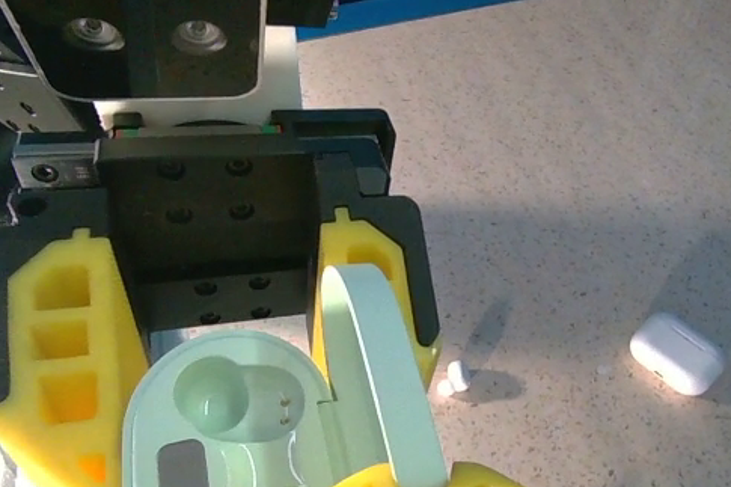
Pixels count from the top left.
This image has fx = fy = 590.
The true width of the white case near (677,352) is 4.1 centimeters.
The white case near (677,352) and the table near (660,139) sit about 23.9 centimeters from each other.
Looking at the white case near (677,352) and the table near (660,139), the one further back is the table.
